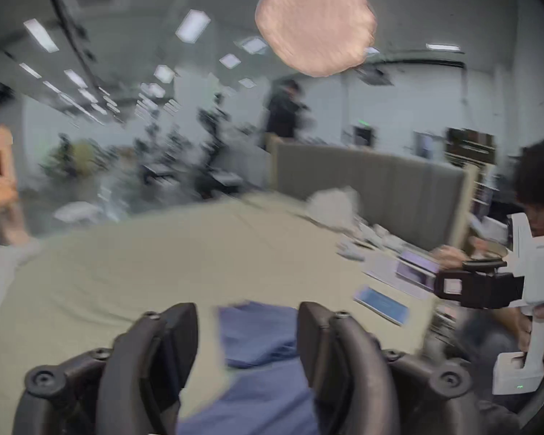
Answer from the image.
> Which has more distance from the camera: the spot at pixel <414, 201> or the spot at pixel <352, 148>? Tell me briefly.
Looks like the spot at pixel <352, 148>.
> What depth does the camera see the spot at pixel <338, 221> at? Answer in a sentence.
It's 35.1 in away.
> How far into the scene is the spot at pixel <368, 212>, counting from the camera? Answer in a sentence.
It's roughly 36.8 in from the lens.
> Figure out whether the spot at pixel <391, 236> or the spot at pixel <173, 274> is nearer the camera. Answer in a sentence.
That's the spot at pixel <173, 274>.
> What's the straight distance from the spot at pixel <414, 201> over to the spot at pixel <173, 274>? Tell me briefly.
About 37.5 in, straight-line.
